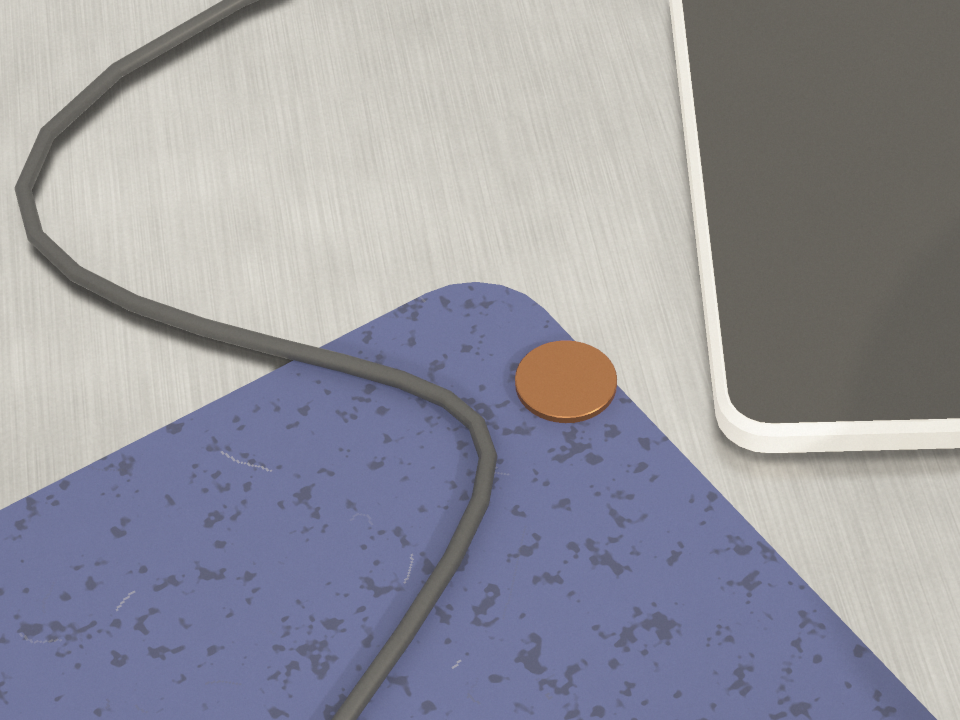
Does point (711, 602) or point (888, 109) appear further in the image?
point (888, 109)

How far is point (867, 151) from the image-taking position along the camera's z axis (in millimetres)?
499

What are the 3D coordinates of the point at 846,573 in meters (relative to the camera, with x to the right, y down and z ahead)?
(0.067, 0.039, 0.438)

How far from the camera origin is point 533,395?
0.464 m

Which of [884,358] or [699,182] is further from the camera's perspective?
[699,182]

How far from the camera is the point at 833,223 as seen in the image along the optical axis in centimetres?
48.5

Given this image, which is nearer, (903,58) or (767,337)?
(767,337)

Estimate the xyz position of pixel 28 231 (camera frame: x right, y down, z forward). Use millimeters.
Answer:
(-94, -27, 494)

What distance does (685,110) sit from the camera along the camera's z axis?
20.08 inches

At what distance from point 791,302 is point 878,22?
0.087m

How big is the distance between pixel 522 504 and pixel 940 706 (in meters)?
0.086

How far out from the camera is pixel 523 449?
0.458 meters

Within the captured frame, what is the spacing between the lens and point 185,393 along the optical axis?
0.469 metres

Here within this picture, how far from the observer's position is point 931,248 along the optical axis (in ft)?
1.575

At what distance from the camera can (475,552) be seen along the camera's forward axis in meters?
0.442

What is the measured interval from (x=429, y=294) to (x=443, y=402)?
0.103ft

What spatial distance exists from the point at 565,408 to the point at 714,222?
5.4cm
